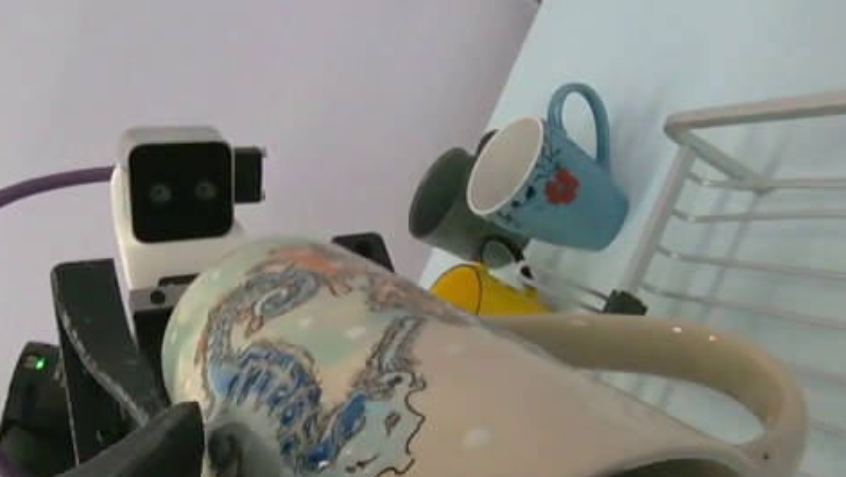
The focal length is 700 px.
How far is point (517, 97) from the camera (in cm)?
75.7
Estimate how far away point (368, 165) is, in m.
0.828
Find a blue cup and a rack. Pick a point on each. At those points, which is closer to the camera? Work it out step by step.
Blue cup: pixel (538, 185), depth ≈ 48.8 cm
Rack: pixel (780, 250), depth ≈ 40.6 cm
Depths: 40.6 < 48.8
Answer: rack
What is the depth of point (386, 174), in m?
0.837
